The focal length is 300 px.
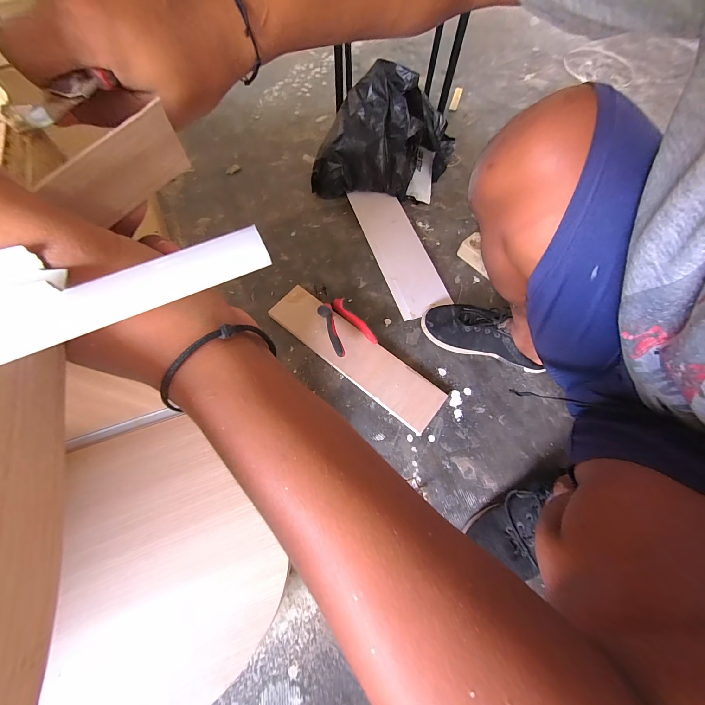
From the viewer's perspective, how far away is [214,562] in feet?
1.30

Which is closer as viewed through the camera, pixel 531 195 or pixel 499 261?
pixel 531 195

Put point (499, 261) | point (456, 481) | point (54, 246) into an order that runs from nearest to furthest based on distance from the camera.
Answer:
point (54, 246) < point (499, 261) < point (456, 481)

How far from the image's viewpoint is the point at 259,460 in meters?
0.11

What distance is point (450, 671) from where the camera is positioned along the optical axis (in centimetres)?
9.5

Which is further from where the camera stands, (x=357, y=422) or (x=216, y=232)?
(x=216, y=232)

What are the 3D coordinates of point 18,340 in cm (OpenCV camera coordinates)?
(-9.5, -0.3, 8.5)

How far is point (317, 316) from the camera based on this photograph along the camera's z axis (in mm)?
635

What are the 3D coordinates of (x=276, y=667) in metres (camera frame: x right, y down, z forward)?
(-0.111, 0.460, 0.436)

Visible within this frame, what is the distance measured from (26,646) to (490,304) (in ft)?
2.41

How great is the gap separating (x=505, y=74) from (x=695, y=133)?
4.088 ft

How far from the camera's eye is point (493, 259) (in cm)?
34.7

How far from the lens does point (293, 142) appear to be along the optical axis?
89.8cm

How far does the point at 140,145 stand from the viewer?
0.14 m

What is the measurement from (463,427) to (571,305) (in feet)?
1.03

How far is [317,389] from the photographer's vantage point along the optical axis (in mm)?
598

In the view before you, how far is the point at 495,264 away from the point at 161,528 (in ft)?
1.84

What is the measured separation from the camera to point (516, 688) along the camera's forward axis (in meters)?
0.09

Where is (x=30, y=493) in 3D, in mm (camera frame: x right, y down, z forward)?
(-93, 41, 86)

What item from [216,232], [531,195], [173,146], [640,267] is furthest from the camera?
[216,232]

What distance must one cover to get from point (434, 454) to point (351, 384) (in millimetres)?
203

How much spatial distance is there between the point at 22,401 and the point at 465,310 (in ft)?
2.06

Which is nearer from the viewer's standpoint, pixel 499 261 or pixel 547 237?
pixel 547 237
